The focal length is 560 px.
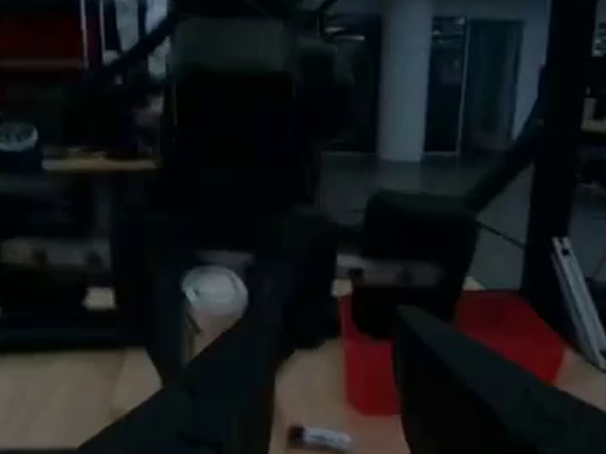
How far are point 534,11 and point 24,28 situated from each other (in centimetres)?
409.5

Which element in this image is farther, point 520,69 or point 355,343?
point 520,69

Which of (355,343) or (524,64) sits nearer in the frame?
(355,343)

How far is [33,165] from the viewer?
1511mm

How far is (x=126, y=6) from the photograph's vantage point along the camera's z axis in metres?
2.439

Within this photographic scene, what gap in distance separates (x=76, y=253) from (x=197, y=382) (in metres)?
0.164

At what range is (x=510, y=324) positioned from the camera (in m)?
0.551

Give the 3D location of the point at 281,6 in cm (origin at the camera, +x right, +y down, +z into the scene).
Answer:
(-1.0, -10.2, 25.7)

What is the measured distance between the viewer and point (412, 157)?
16.298ft

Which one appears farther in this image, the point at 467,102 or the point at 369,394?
the point at 467,102

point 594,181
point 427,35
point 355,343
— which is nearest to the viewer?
point 355,343

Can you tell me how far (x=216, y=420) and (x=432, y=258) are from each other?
0.566 feet

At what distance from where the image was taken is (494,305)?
0.567m

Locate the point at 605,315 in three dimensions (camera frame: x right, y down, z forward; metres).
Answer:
(0.359, 0.106, 0.669)

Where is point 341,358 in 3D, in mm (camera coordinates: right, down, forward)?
(40, 136, 575)

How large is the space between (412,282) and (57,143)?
3.146m

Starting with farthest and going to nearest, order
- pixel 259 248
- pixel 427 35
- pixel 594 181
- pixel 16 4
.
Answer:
pixel 427 35
pixel 594 181
pixel 16 4
pixel 259 248

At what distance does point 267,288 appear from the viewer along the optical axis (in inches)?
7.58

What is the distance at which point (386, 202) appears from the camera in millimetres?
218

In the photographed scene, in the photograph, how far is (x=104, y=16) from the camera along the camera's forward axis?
11.610ft

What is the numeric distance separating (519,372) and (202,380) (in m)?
0.043

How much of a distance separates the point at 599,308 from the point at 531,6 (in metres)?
4.971

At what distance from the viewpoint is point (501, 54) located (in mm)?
4931
